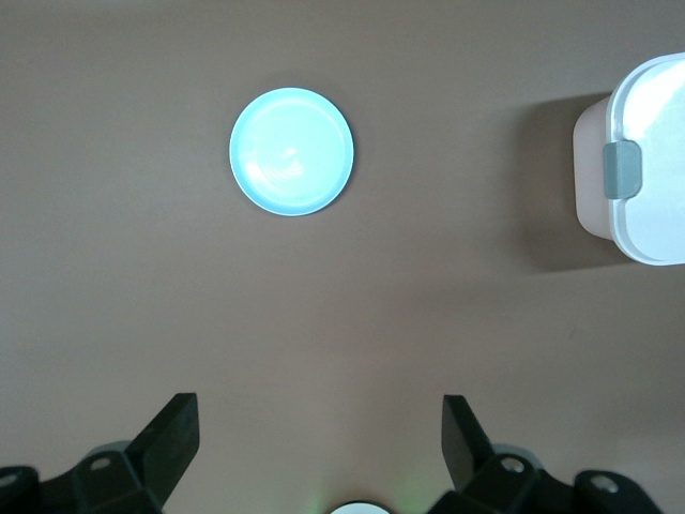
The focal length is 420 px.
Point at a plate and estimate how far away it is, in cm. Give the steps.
Location: (291, 149)
Opposite edges: (246, 107), (336, 196)
Size in the image = sqrt((336 - 246)^2 + (196 - 107)^2) = 127 px
Actual size: about 18.6 cm
Depth = focal length * actual size / size in the image = 420 * 18.6 / 127 = 61.5 cm
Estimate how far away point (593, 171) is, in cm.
54.3
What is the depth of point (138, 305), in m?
0.679
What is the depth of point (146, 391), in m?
0.703
